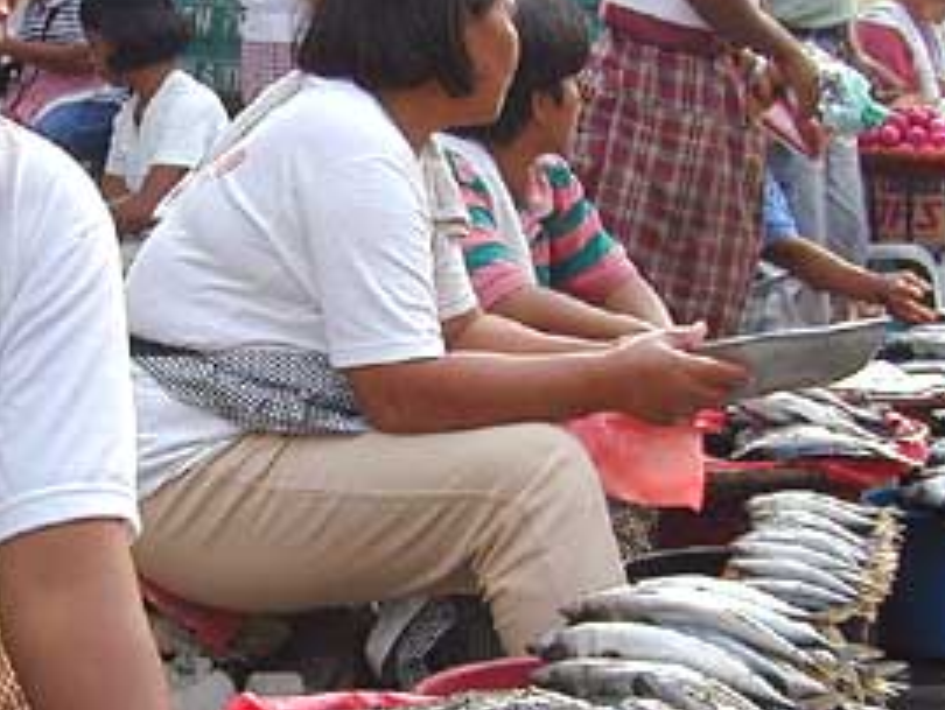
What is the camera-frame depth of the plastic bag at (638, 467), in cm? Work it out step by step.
Opposite edges: (569, 428), (704, 439)
Actual span parallel to the image plane ≈ 25.9 cm
Span in the image = √((704 - 569)² + (439 - 428)²) = 135 px
Focal length ≈ 2530 px
Distance = focal length × actual span / span in the image = 2530 × 25.9 / 135 = 485.4 cm
